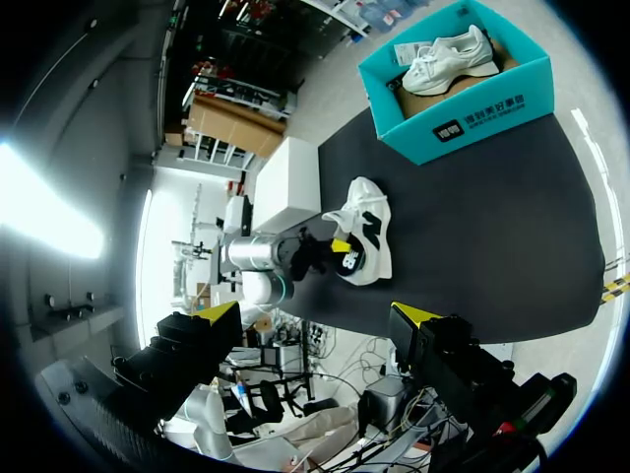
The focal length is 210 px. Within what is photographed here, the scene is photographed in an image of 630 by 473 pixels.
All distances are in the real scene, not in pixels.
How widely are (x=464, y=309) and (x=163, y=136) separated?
572.3 centimetres

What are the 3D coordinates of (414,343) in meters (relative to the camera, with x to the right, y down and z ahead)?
(0.042, 0.048, 0.073)

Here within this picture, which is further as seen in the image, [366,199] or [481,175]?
[366,199]

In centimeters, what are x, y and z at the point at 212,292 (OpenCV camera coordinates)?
(-209.1, 119.2, 367.4)

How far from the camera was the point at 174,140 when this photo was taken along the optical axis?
3.678 m

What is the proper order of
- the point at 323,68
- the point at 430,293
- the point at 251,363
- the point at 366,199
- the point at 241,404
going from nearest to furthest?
the point at 430,293 → the point at 366,199 → the point at 241,404 → the point at 251,363 → the point at 323,68

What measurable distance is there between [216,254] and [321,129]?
225.3 cm

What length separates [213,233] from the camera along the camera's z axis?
13.338ft

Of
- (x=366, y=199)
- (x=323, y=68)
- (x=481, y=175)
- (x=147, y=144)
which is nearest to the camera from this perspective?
(x=481, y=175)

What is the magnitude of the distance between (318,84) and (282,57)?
1536mm

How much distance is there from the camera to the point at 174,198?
157.84 inches

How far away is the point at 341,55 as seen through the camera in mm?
2128

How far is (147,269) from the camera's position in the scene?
3.385 m

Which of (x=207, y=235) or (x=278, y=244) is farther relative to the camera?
(x=207, y=235)

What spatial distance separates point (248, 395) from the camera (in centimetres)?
142.0

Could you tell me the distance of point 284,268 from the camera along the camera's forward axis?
1.566ft

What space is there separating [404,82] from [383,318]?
62.6 cm

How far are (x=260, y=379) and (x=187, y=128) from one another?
450.4 cm

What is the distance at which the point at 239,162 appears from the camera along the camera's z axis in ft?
16.146

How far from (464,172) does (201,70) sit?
386.9 cm

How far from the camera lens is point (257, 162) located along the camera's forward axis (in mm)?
4340

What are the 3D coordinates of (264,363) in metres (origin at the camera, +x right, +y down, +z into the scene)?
(-0.542, 1.348, 1.800)

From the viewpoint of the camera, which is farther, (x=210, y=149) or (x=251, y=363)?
(x=210, y=149)
